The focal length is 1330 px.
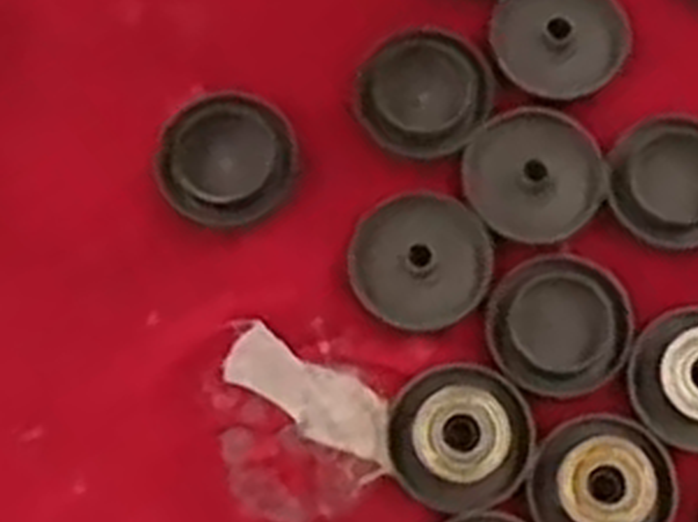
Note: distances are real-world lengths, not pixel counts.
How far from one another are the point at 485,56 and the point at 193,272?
88 millimetres

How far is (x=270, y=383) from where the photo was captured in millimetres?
309

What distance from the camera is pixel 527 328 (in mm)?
308

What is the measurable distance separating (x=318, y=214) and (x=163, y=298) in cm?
4.2

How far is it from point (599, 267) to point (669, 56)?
5.7 cm

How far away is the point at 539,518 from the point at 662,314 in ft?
0.181

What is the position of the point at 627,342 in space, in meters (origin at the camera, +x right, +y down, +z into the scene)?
(0.064, 0.019, 0.303)

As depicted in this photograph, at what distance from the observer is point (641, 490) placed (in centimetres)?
28.8

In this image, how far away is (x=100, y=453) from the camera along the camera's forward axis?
0.307m

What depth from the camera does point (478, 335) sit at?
30.8 cm

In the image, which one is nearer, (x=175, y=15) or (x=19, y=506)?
(x=19, y=506)

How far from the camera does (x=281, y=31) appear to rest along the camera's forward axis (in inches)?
13.05

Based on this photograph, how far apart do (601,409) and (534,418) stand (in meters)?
0.016

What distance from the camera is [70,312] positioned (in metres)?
0.317

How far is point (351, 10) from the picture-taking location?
0.331 m

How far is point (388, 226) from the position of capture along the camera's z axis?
31.5 cm

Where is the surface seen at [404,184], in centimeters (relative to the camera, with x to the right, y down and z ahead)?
(1.3, -1.8, 31.8)

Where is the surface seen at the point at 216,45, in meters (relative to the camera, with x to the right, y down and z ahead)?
(-0.033, -0.053, 0.332)
